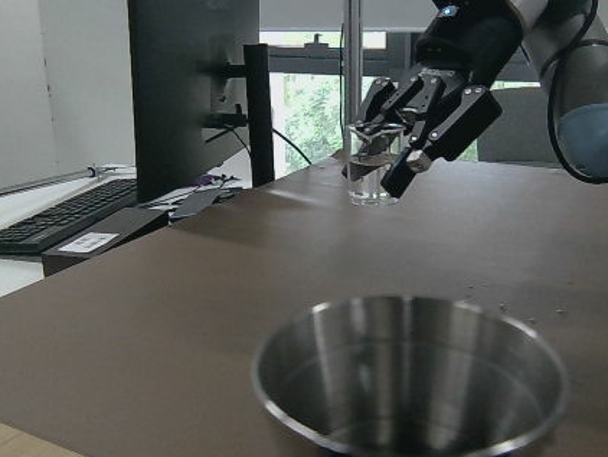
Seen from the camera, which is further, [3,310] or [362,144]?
[3,310]

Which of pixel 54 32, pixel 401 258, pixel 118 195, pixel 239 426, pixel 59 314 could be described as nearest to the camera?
pixel 239 426

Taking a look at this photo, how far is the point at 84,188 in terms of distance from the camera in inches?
58.82

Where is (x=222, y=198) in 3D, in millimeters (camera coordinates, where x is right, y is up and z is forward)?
(-148, 55, 1230)

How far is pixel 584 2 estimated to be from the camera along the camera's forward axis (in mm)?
586

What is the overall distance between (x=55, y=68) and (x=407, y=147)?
2011 mm

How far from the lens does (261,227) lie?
3.057 feet

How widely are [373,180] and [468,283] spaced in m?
0.260

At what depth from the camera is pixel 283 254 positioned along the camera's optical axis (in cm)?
82.5

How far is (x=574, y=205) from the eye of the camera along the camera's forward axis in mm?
1002

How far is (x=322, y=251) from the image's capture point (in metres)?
0.833

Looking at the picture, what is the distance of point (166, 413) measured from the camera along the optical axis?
0.513m

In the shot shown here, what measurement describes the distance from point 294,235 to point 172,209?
0.359 meters

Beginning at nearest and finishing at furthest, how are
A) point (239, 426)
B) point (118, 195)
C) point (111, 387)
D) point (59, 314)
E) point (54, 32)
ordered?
1. point (239, 426)
2. point (111, 387)
3. point (59, 314)
4. point (118, 195)
5. point (54, 32)

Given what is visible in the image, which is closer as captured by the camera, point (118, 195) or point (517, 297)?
point (517, 297)

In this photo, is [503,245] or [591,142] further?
[503,245]

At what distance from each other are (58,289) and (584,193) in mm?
796

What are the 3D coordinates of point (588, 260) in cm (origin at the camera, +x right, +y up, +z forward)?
(34.0, -3.8, 78.8)

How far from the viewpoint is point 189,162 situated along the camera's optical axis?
1.053m

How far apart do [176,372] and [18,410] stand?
12.0cm

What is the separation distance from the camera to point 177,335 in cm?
63.2

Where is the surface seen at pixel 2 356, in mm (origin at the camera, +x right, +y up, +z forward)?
(-262, -111, 599)

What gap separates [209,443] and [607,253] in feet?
1.845
